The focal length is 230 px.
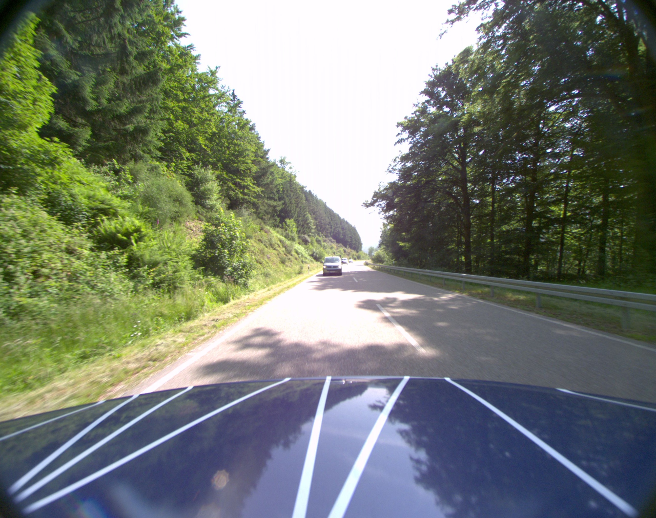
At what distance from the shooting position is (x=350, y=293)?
37.5 feet

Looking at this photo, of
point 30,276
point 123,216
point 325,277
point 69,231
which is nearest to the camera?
point 30,276

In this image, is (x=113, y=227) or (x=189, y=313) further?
(x=113, y=227)

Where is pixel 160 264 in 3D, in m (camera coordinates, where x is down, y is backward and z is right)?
(0.09, -7.88, -5.78)

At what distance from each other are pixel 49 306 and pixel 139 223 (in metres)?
5.22

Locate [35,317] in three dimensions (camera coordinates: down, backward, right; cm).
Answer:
(111, -460, -587)

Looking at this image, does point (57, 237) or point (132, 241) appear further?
point (132, 241)

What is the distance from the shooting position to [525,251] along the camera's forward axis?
919 inches

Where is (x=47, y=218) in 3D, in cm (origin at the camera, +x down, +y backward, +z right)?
(-126, -681, -832)

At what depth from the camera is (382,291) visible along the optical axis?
11629mm

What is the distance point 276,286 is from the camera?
15.4 metres

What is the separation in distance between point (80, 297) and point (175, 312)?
7.14 feet

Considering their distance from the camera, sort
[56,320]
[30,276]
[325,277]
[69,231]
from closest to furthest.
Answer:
1. [56,320]
2. [30,276]
3. [69,231]
4. [325,277]

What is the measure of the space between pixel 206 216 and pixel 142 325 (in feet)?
56.3

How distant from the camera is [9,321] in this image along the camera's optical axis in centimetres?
422

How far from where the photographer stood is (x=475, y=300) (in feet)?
29.1

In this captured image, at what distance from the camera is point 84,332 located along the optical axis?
15.9 ft

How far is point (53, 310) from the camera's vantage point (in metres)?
4.99

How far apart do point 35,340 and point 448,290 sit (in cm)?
1350

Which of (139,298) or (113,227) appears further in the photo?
(113,227)

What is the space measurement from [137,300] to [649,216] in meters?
22.3

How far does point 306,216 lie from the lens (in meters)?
72.6

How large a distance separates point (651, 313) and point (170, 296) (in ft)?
38.2
